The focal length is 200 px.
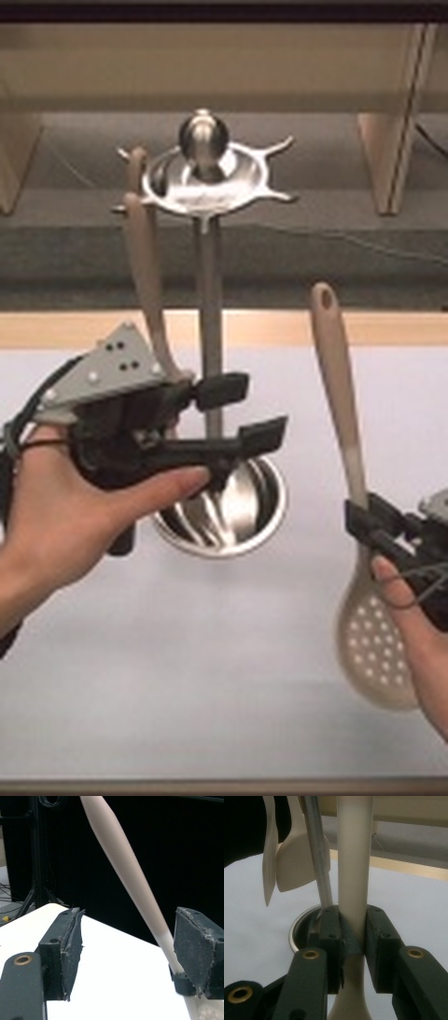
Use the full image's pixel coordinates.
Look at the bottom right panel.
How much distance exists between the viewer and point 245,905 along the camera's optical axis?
41.7cm

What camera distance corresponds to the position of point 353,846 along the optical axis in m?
0.08

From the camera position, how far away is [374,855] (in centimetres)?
189.4

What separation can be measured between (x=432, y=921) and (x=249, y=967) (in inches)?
12.21

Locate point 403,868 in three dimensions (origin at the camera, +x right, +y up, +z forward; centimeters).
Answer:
(17.3, 10.2, 52.3)

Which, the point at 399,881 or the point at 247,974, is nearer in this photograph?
the point at 247,974

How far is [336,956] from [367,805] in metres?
0.06

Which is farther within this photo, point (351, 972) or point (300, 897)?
point (300, 897)

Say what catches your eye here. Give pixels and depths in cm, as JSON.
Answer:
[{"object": "cream utensil handle", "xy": [354, 856], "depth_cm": 7.8}, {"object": "steel pole", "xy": [318, 856], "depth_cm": 25.3}, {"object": "spatula", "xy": [295, 859], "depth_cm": 28.3}]

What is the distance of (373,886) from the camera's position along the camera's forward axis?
17.45 inches

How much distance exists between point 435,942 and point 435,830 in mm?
2295

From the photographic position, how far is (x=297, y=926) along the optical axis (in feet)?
1.15

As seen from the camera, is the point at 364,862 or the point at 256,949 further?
the point at 256,949

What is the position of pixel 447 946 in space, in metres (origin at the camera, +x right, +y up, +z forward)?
(0.170, -0.059, 0.312)

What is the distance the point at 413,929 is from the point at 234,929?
0.32m

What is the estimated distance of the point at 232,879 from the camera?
493 millimetres

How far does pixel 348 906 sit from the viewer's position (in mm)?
84

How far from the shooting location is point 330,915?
8.8 centimetres
